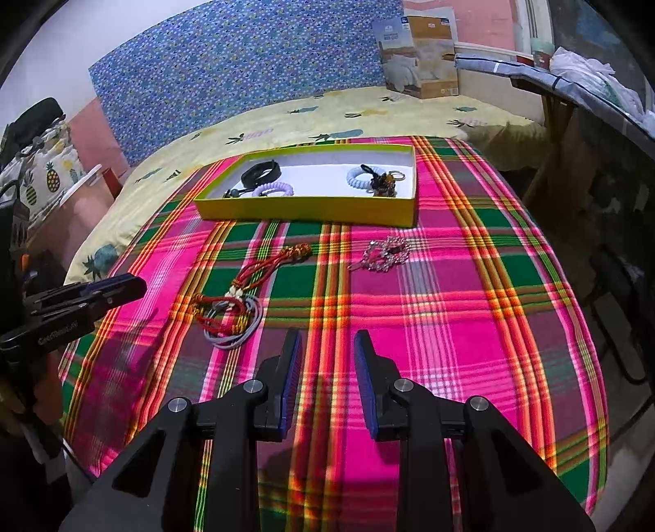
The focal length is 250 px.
Need the closer of the yellow pineapple-print bed sheet at column 327, row 114 and pixel column 286, row 487 to the camera. Answer in a sentence.
In the depth comparison of the yellow pineapple-print bed sheet at column 327, row 114 and pixel column 286, row 487, the closer one is pixel column 286, row 487.

how far is it the yellow pineapple-print bed sheet at column 327, row 114 to the lilac spiral coil at column 274, row 188
Round it. Answer in a sentence.
The lilac spiral coil at column 274, row 188 lies at a distance from the yellow pineapple-print bed sheet at column 327, row 114 of about 0.83 m.

Is the shallow rectangular yellow-green box at column 310, row 210 at less than 0.4 m from the camera?
Yes.

Is the lilac spiral coil at column 274, row 188 less than 0.2 m away from where the picture was taken?
No.

Distance between pixel column 286, row 487 and the shallow rectangular yellow-green box at column 310, row 210 please
Round it. Answer in a sentence.
Pixel column 286, row 487 and the shallow rectangular yellow-green box at column 310, row 210 sit about 0.24 m from each other.

